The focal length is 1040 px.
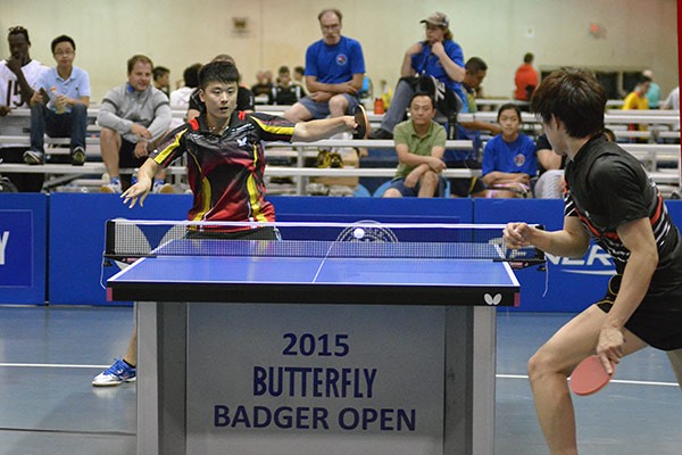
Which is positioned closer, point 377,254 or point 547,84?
point 547,84

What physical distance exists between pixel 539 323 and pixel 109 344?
127 inches

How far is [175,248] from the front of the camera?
4.90 metres

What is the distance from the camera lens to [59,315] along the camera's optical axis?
812 centimetres

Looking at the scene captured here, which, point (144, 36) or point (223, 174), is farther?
point (144, 36)

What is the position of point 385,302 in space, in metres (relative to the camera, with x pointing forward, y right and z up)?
(3.85, 0.17, -0.28)

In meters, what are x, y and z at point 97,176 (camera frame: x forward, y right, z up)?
(12.34, -2.90, 0.60)

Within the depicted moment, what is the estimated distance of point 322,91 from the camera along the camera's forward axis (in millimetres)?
9266

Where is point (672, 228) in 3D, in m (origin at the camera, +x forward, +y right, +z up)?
(3.59, 1.14, 0.00)

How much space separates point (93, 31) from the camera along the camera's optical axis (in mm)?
20953

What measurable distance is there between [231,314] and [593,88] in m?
1.78

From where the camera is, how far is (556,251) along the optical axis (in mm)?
3854

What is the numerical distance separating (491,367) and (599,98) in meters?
1.08

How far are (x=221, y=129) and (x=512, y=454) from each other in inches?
86.5

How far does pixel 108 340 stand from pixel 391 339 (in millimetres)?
3439

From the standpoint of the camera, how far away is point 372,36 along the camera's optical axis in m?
21.4

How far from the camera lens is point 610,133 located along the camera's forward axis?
25.5 feet

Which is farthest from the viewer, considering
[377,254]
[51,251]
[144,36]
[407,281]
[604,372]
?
[144,36]

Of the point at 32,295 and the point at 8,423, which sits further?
the point at 32,295

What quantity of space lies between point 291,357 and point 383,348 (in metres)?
0.38

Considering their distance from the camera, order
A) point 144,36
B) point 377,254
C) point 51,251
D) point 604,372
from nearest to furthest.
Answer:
point 604,372, point 377,254, point 51,251, point 144,36

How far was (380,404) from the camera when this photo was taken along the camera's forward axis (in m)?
4.34

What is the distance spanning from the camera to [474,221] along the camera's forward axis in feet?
27.0
